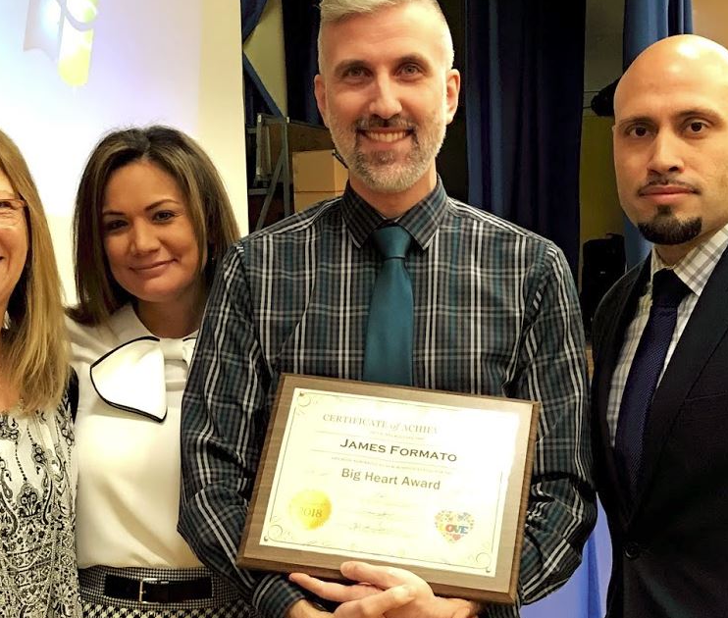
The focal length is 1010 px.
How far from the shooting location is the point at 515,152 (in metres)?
4.59

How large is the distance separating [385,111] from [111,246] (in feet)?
2.10

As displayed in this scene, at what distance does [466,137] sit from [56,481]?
11.4 ft

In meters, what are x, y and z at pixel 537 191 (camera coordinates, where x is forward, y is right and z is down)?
(4.57, 0.78, -0.53)

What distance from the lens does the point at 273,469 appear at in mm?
1423

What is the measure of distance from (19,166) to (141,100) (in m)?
1.86

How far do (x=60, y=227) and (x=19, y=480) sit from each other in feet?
5.48

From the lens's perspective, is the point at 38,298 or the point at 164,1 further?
the point at 164,1

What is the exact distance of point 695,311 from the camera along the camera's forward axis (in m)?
1.58

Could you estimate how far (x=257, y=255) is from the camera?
1.62m

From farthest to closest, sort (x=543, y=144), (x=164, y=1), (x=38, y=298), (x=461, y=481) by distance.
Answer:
(x=543, y=144) > (x=164, y=1) > (x=38, y=298) > (x=461, y=481)

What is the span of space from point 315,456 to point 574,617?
2.20m

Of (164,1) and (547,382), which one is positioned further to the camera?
(164,1)

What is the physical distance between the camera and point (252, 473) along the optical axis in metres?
1.52

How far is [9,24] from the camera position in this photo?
2.93 meters

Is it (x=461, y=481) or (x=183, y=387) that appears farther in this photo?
(x=183, y=387)

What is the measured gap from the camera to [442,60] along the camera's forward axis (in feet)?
5.16

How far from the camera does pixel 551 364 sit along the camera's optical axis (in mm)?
1519

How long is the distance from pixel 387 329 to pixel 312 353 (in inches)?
4.8

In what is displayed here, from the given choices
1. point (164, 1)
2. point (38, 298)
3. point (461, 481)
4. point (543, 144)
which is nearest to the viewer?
point (461, 481)

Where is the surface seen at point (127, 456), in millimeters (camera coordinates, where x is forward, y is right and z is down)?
(1763, -416, 259)

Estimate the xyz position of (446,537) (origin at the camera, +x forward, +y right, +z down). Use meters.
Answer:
(1.37, 0.11, 0.31)

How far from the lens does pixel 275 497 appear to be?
1.40 meters
